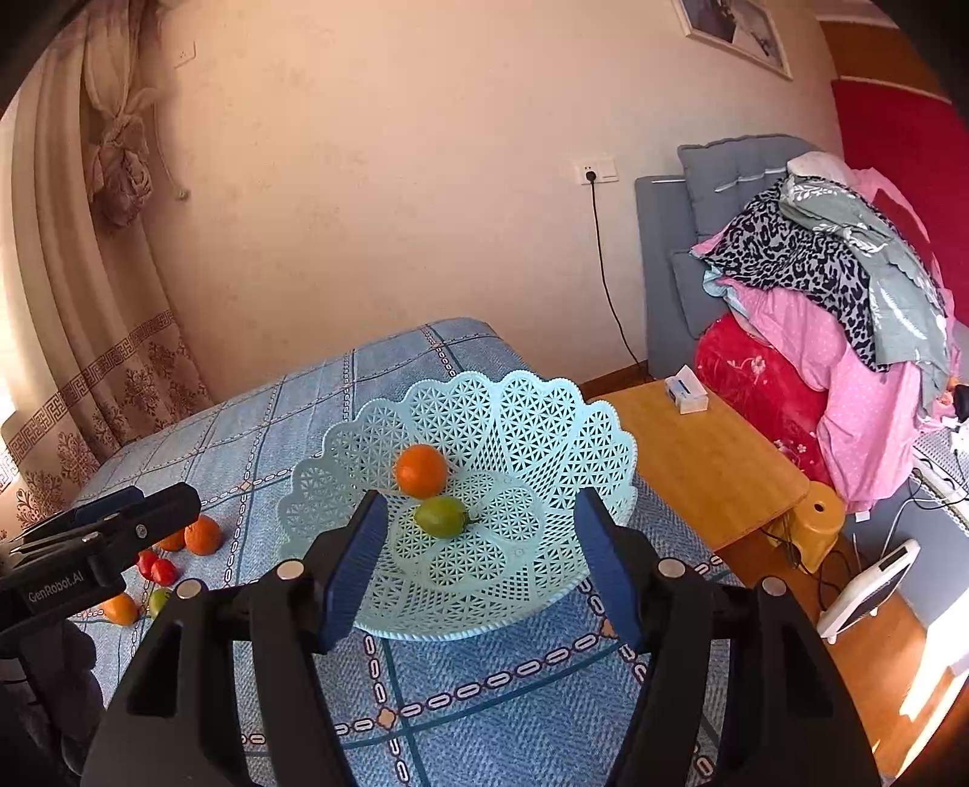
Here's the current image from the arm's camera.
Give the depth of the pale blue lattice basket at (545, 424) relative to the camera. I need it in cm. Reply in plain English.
The pale blue lattice basket at (545, 424) lies at roughly 27.3 cm from the camera.

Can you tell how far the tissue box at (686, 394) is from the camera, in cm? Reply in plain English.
From the lens, the tissue box at (686, 394) is about 93.4 cm away.

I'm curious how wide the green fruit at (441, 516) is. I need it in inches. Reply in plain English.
The green fruit at (441, 516) is approximately 1.4 in in width.

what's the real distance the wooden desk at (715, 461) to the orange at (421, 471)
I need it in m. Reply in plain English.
The distance from the wooden desk at (715, 461) to the orange at (421, 471) is 0.812 m.

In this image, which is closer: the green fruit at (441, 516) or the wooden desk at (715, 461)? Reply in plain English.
Weighing the green fruit at (441, 516) against the wooden desk at (715, 461) for camera distance, the nearer is the green fruit.

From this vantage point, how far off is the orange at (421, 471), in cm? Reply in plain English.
From where the picture was taken, the orange at (421, 471) is about 25.1 cm away.

